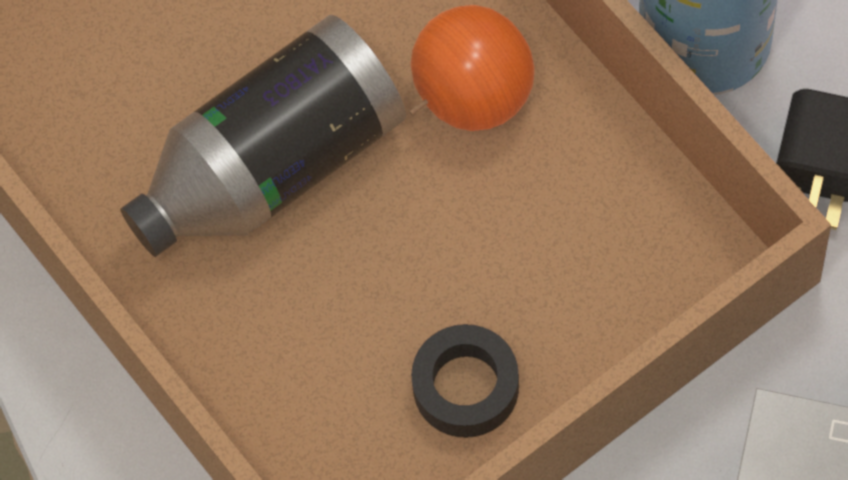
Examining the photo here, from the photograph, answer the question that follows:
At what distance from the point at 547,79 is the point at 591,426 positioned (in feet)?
0.69

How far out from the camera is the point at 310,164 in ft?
5.31

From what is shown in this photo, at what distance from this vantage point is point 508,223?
5.420 feet

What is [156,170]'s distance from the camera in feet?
5.33

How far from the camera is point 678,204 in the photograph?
1652 mm

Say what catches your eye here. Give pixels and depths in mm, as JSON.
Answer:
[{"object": "bottle", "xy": [267, 139], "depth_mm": 1606}]

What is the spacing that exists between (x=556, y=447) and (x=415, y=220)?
0.539 feet

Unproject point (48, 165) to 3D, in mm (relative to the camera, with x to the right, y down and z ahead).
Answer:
(-192, -38, 1675)

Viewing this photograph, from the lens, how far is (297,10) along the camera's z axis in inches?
67.03

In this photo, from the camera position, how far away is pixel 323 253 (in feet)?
5.41

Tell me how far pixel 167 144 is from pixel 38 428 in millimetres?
155

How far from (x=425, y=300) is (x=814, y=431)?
220 millimetres

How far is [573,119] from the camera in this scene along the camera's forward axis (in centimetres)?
167.2

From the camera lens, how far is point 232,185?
1.60 m

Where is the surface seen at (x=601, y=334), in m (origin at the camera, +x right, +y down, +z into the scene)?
(0.088, 0.047, 1.627)
